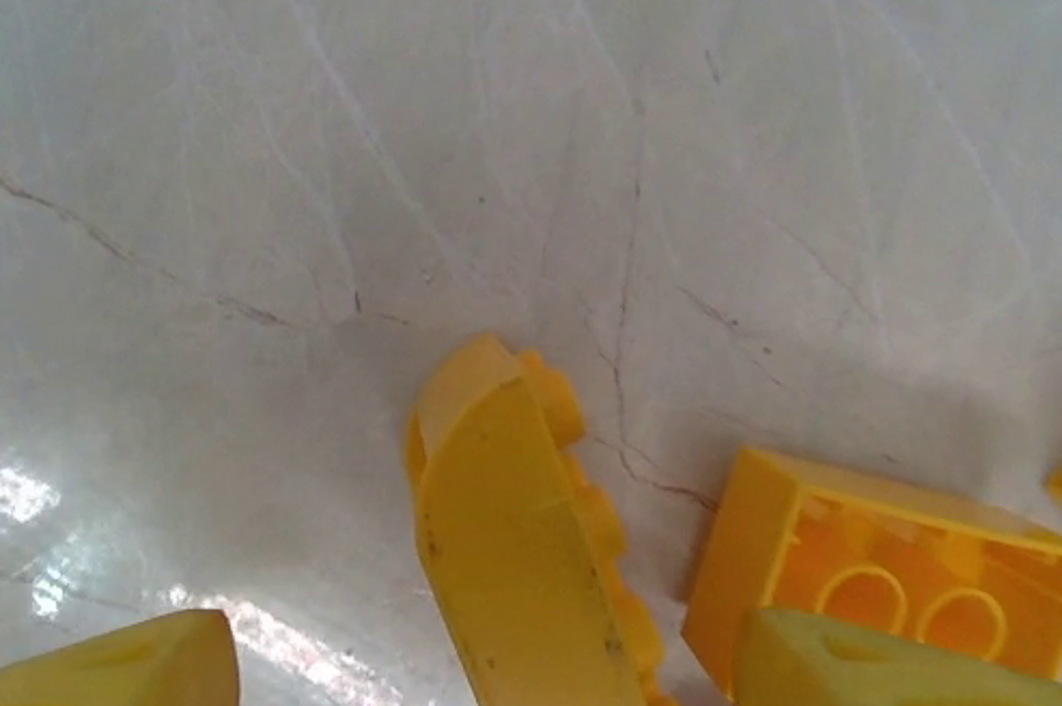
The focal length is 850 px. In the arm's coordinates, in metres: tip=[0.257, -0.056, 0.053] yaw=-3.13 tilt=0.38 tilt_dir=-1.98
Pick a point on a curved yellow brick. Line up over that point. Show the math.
Curved yellow brick: at (531, 614)
Going straight down, the gripper lands at: (475, 632)
Offset right in the picture ≈ 0.006 m
Offset up in the picture ≈ 0.002 m
Picture right, in the arm's axes = (cos(yaw), sin(yaw)) = (cos(-3.13), sin(-3.13)) = (-1.000, -0.012)
Picture up, in the arm's axes = (-sin(yaw), cos(yaw)) = (0.012, -1.000)
Move = offset right × picture right + offset up × picture up = 0.006 × (-1.000, -0.012) + 0.002 × (0.012, -1.000) = (-0.006, -0.002) m
New position = tip + move = (0.257, -0.056) + (-0.006, -0.002) = (0.251, -0.058) m
Distance to move = √((-0.006)² + (-0.002)²) = 0.006 m
Lined up already (within 0.02 m)? 0.006 < 0.02, so yes
